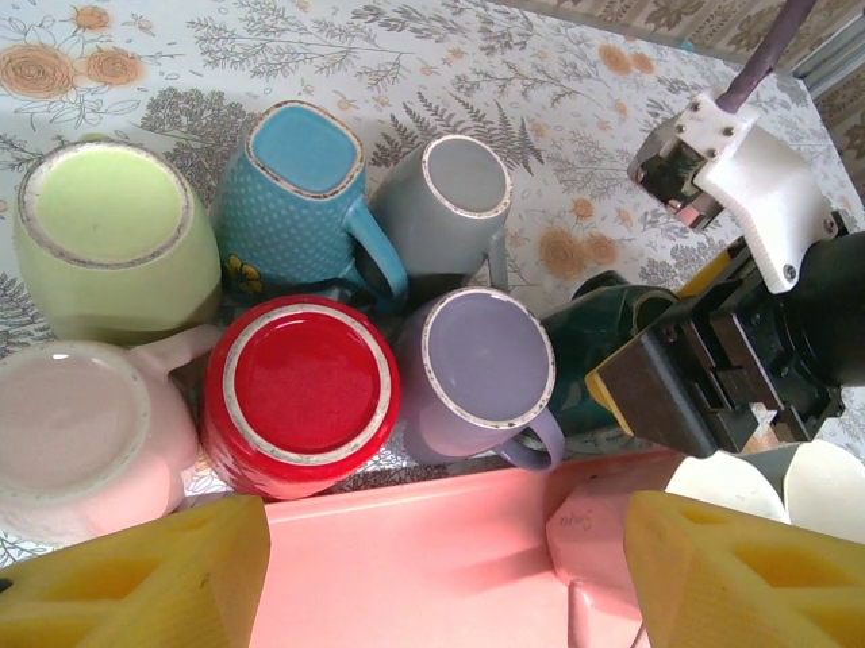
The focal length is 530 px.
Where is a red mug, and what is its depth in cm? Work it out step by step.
Location: (302, 384)
Opposite edges: (206, 391), (397, 404)
Apparent span = √((397 − 206)² + (404 − 391)²) = 191 px
Actual span ≈ 7.8 cm
Distance = focal length × actual span / apparent span = 530 × 7.8 / 191 = 21.6 cm
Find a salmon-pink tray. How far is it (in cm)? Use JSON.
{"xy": [439, 563], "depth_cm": 29.5}
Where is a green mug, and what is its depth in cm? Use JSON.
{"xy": [115, 243], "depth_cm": 19.4}
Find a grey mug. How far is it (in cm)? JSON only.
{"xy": [439, 205], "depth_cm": 26.0}
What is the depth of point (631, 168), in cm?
21.4
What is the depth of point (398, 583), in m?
0.283
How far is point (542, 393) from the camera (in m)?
0.262
